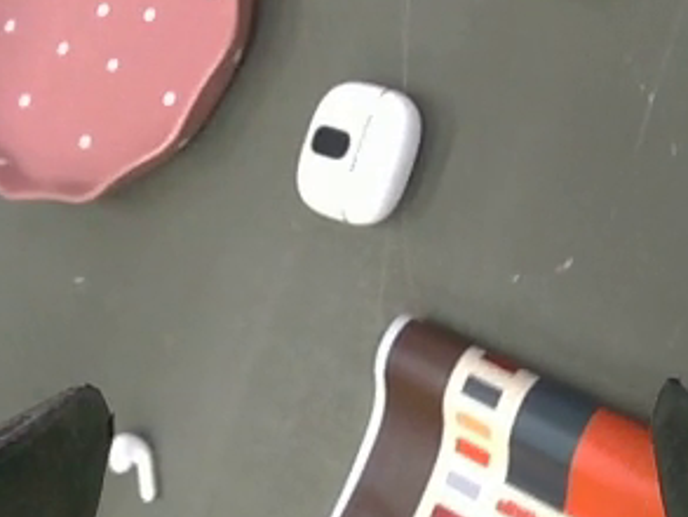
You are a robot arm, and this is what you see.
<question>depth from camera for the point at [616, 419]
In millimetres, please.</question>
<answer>Roughly 297 millimetres</answer>
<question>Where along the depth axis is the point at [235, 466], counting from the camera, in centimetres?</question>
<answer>Roughly 38.8 centimetres</answer>
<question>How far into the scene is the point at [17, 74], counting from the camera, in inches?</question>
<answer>Roughly 18.6 inches</answer>
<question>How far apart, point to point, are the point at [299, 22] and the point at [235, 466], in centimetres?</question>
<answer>Roughly 19.1 centimetres</answer>
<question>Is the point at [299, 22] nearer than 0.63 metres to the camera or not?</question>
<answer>Yes</answer>
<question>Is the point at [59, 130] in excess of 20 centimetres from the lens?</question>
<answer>Yes</answer>
